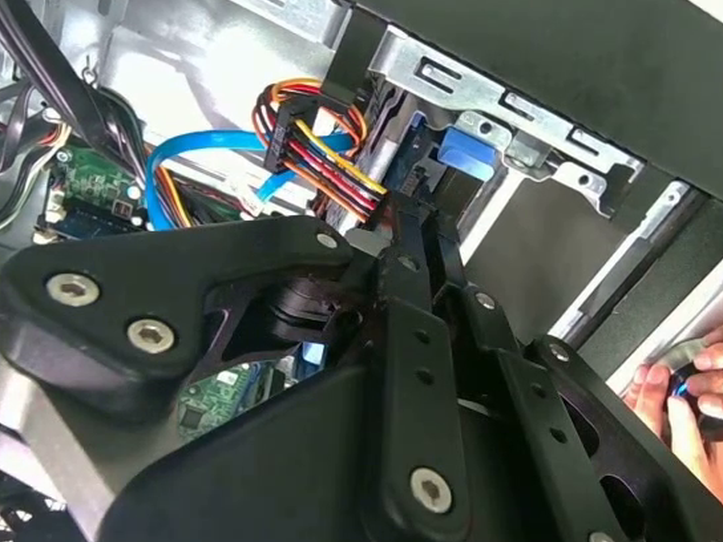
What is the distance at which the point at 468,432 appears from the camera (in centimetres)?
8.6

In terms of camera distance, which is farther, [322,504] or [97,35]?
[97,35]

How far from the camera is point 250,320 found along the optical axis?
0.109m

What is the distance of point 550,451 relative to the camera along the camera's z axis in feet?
0.255

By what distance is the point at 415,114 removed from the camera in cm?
16.2

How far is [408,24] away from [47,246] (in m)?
0.093

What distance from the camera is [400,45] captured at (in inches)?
5.13

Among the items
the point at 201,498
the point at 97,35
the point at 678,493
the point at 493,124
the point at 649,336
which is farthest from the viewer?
the point at 97,35

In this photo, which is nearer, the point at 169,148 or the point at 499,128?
the point at 499,128

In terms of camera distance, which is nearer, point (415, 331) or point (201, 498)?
point (201, 498)

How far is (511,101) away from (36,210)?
0.311 metres

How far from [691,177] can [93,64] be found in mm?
243

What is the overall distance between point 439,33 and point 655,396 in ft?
1.187

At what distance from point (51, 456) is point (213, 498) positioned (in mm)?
26

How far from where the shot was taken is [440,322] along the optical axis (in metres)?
0.097

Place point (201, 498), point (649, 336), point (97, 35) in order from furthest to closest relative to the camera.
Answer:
1. point (97, 35)
2. point (649, 336)
3. point (201, 498)

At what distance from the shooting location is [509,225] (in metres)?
0.291

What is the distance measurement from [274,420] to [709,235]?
0.467ft

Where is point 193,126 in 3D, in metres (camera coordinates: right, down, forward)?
(-0.100, -0.086, 0.315)

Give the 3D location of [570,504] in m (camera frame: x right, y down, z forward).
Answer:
(0.028, 0.031, 0.069)

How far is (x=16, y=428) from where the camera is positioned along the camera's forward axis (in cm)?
7.5

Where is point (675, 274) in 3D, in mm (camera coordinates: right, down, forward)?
(97, 1, 158)

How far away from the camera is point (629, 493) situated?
9.3 cm
